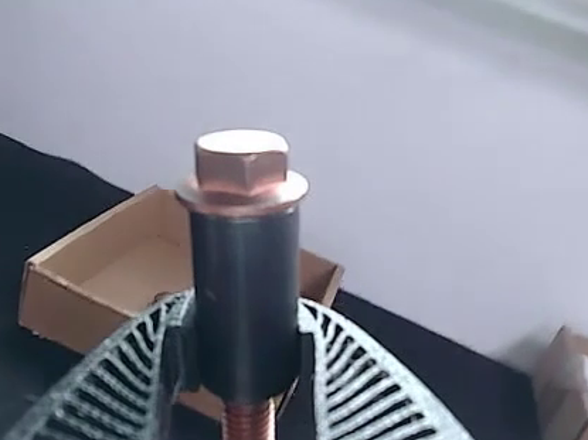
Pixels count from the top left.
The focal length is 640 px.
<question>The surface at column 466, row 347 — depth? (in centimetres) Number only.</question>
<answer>51.9</answer>
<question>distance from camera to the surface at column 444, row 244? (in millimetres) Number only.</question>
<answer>482</answer>
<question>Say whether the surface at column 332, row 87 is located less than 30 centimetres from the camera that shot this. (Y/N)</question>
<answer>N</answer>
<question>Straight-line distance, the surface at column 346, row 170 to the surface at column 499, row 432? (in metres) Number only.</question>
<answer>0.210</answer>
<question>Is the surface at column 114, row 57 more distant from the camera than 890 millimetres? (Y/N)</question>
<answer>N</answer>
